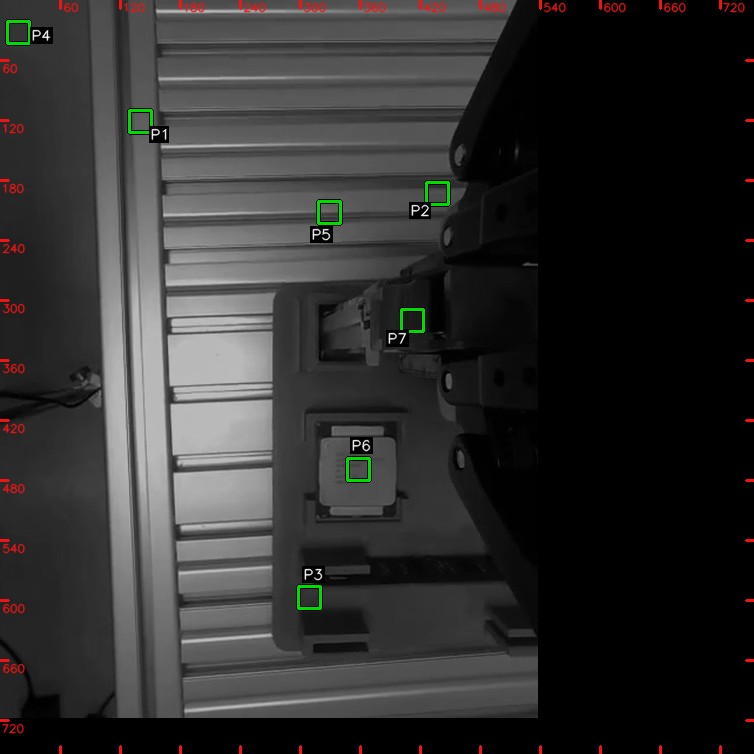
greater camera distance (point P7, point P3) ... Point P3.
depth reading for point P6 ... 251 millimetres.
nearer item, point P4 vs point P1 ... Point P1.
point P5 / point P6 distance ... 147 millimetres.
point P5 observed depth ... 268 millimetres.
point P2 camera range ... 270 millimetres.
